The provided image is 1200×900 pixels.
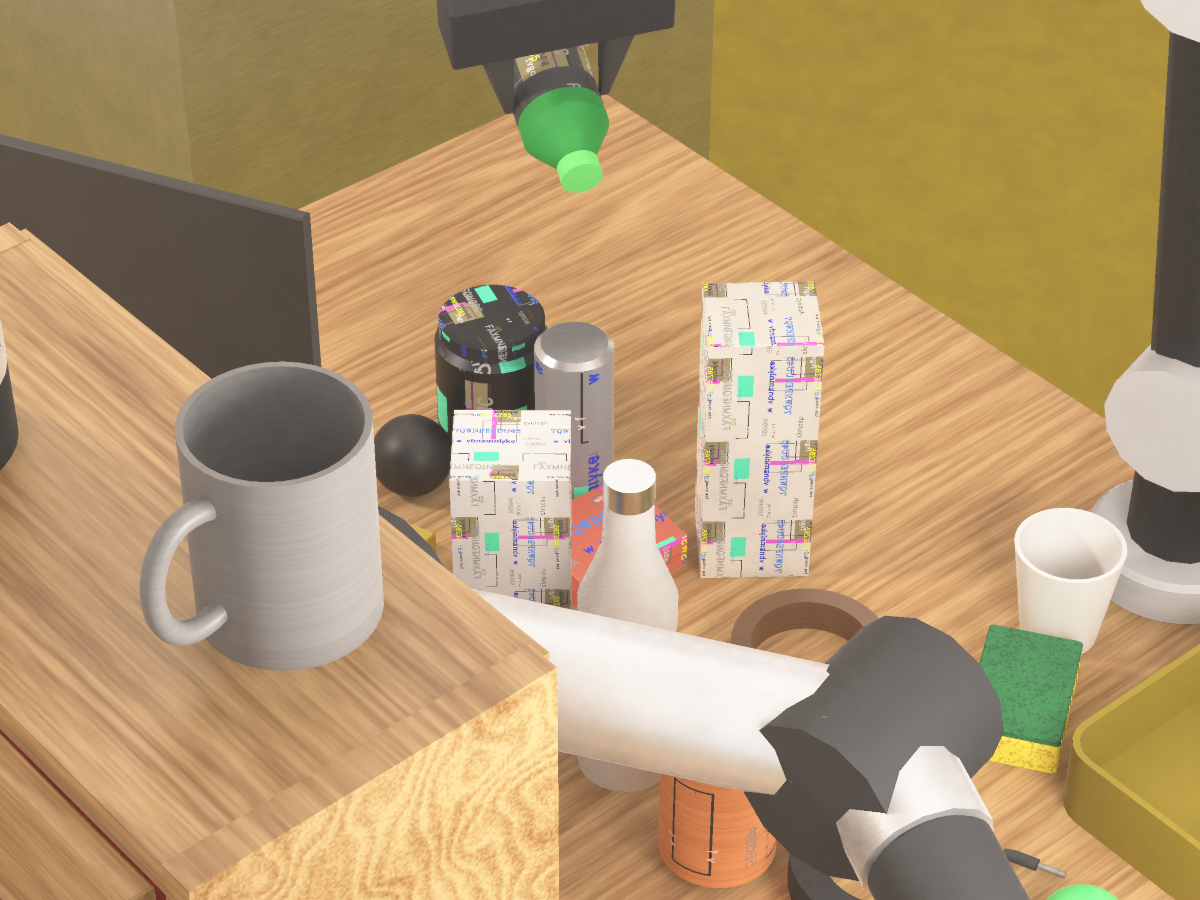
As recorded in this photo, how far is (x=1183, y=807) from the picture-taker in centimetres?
175.6

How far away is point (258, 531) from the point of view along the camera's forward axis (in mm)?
1108

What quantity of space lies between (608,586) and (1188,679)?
392 mm

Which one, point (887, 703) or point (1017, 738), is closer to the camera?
point (887, 703)

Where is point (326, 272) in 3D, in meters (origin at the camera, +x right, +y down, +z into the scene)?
(-0.208, -0.135, 2.177)

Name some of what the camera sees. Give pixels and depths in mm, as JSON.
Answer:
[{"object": "sponge", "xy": [1031, 693], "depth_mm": 1792}, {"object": "ball", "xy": [412, 455], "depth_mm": 1941}]

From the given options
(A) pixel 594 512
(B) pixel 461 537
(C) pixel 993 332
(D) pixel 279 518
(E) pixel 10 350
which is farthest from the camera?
(C) pixel 993 332

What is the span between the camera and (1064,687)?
1796 millimetres

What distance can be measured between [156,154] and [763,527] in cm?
102.2

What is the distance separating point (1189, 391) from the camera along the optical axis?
5.811ft

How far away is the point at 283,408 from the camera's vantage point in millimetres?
1164

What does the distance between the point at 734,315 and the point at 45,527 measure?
68.3cm

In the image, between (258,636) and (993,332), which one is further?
(993,332)

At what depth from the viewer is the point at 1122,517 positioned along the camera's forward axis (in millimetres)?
1913

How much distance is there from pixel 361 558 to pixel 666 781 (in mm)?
566

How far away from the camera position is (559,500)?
66.34 inches

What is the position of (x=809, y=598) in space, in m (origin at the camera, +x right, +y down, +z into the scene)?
(0.136, 0.097, 1.867)

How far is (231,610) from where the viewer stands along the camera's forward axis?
44.93 inches
